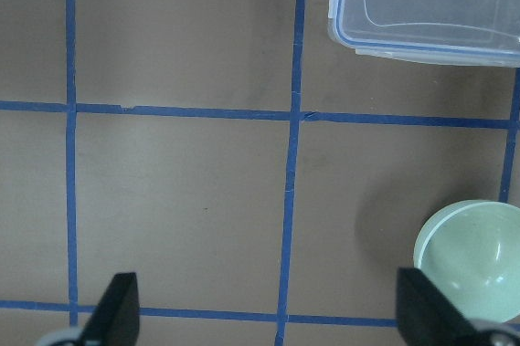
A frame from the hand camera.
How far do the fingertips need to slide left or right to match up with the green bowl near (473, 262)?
It comes to 25.9cm to the right.
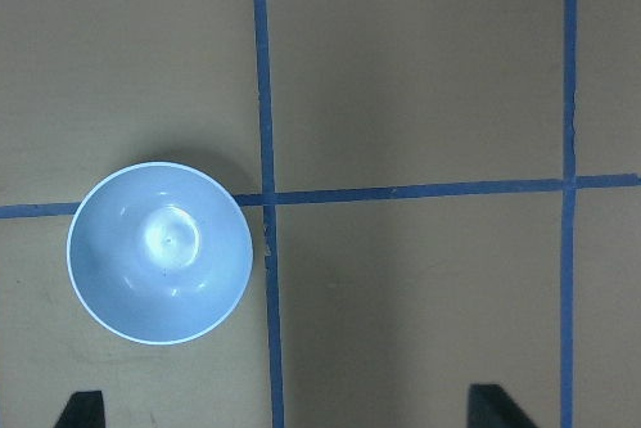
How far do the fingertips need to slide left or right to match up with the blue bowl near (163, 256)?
It comes to 7.4cm to the left.
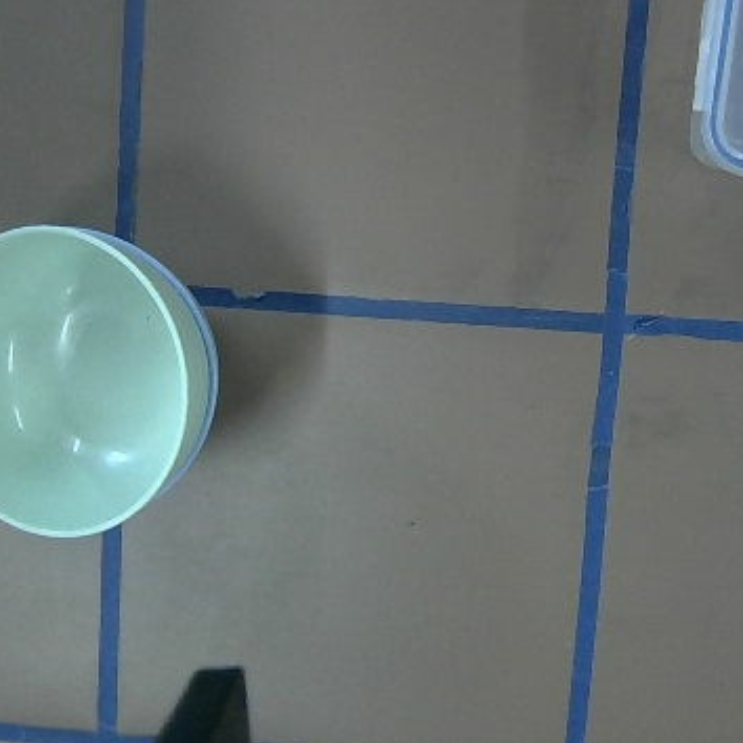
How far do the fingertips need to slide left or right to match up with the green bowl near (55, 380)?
It comes to 21.7cm to the left.
